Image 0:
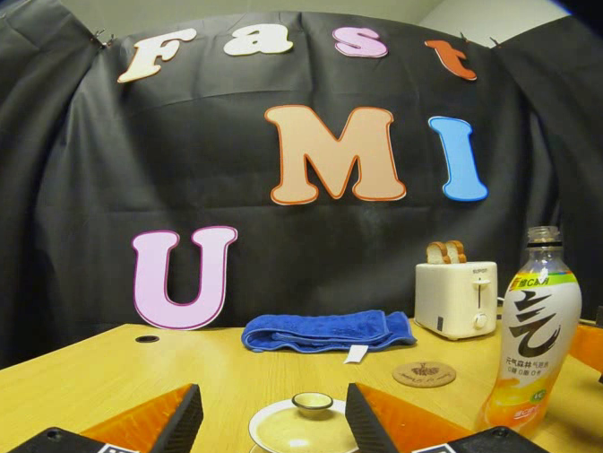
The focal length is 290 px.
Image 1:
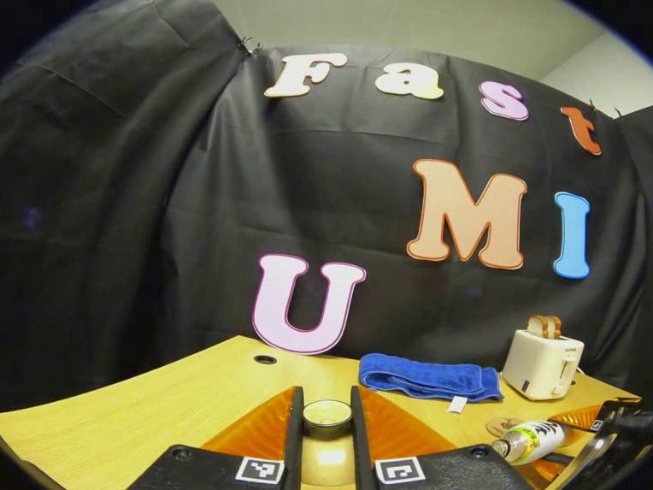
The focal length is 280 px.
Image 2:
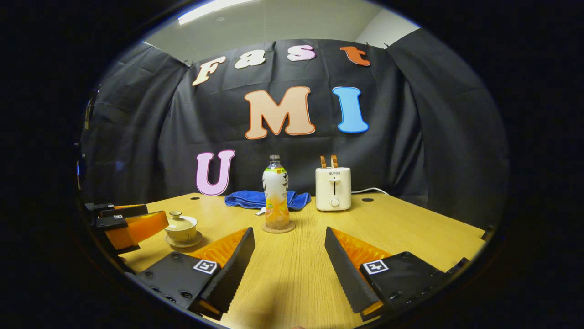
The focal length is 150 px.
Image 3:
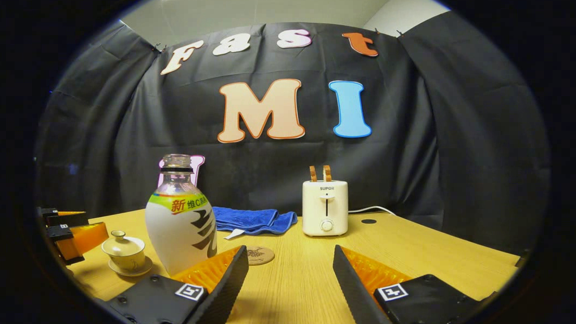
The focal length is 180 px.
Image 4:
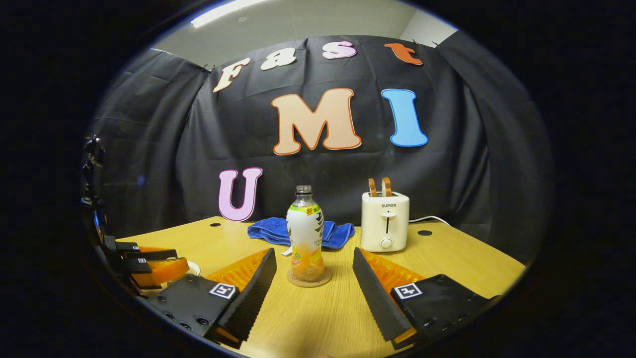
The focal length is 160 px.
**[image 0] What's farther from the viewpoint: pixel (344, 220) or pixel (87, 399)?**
Looks like pixel (344, 220).

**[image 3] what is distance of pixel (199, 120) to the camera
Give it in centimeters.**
Estimated at 73.2 cm.

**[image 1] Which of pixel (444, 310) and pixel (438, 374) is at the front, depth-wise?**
Pixel (438, 374) is closer.

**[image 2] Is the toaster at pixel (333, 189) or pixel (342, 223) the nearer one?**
That's pixel (342, 223).

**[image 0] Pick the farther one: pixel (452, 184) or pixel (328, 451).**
I'd go with pixel (452, 184).

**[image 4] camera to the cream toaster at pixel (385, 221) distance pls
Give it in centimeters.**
35.0 cm, roughly.

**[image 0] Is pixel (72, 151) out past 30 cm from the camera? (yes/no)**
yes

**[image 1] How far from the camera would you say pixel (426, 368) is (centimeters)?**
52.8 cm.

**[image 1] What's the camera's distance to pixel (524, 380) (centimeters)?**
Depth: 41.1 cm.

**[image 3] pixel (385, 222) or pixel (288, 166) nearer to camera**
Pixel (385, 222) sits closer.

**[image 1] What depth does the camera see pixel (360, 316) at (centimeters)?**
Its depth is about 67.1 cm.

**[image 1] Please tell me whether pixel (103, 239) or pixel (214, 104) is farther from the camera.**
Pixel (214, 104).

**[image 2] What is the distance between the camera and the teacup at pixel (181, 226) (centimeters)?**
About 20.6 cm.

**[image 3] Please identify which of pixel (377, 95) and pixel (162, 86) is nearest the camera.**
The nearer one is pixel (377, 95).

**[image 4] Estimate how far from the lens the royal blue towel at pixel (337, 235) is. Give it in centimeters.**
The royal blue towel at pixel (337, 235) sits about 49.9 cm away.

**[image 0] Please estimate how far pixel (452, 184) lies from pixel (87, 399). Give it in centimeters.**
85.2 cm or so.

